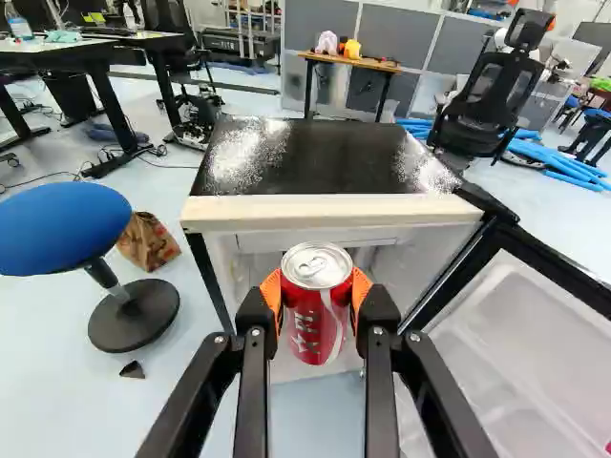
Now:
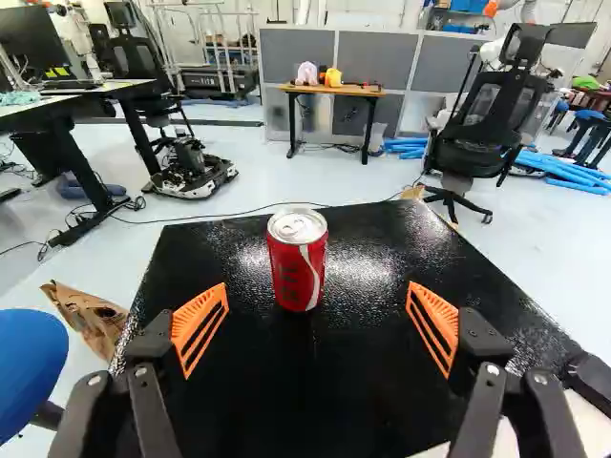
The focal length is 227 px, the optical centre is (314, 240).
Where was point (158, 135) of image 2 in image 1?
[179, 92]
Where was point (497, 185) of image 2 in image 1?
[492, 164]
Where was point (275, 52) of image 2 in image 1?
[298, 19]
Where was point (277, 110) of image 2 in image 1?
[294, 78]
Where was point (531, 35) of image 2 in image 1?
[533, 20]
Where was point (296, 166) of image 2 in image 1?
hidden
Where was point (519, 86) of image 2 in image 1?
[518, 68]
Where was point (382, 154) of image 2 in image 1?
hidden
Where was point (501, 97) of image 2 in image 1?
[502, 78]
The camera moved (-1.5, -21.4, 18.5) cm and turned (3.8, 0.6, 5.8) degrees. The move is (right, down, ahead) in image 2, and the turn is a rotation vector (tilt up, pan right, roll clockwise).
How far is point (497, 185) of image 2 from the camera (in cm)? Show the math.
Same point in image 1: (492, 164)
Lens distortion: small
Corrected for the turn = (492, 164) rotated by (-3.8, -0.6, -5.8) degrees = (477, 164)
Parallax in y = 164 - 185 = -21 px
Pixels from centre = 164 - 240 = -76 px
Depth = (focal length · move down - pixels from centre · move ahead) / parallax = (227 · (-21.4) - (-76) · 18.5) / (-21) = (-4857.8 - (-1406)) / (-21) = -3451.8 / (-21) = 164.4 cm
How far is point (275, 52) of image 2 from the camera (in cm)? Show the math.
Same point in image 1: (298, 19)
Lens distortion: small
Corrected for the turn = (298, 19) rotated by (-3.8, -0.6, -5.8) degrees = (276, 49)
Parallax in y = 49 - 52 = -3 px, too small to triangulate
Estimated depth ≈ 238.1 cm
